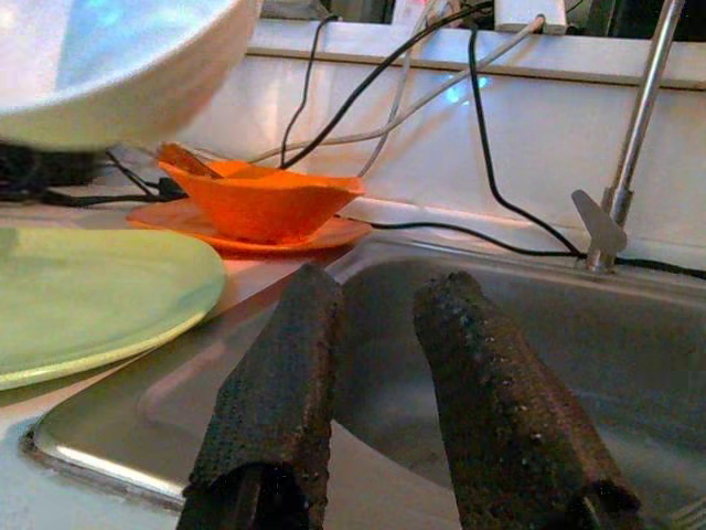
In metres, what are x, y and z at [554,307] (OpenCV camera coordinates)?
(0.205, 0.051, 0.452)

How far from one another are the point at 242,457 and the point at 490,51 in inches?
20.55

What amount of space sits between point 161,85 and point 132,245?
191 millimetres

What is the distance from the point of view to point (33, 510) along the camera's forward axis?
0.113 metres

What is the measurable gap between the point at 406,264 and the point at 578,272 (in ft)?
0.593

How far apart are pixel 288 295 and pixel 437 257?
0.389m

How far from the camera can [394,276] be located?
440mm

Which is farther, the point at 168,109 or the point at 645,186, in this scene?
the point at 645,186

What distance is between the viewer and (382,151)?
1.817 feet

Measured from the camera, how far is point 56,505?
11.5cm

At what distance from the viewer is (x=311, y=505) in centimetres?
6.2

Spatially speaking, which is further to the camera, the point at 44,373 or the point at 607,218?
the point at 607,218

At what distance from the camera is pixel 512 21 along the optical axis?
45.4 cm

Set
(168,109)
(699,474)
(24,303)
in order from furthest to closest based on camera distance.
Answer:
(699,474) → (24,303) → (168,109)

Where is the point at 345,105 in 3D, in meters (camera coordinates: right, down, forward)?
(-0.008, -0.165, 0.479)

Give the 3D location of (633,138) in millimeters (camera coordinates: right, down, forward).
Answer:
(280, -119, 440)

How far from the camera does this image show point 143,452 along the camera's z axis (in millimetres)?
131

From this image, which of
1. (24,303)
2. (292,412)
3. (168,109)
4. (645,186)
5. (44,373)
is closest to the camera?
(292,412)

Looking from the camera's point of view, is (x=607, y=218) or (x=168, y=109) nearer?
(x=168, y=109)

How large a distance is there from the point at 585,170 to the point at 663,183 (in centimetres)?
8.5

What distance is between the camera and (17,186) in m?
0.463

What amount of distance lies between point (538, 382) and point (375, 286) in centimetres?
35.5

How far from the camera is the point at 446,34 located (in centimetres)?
49.4
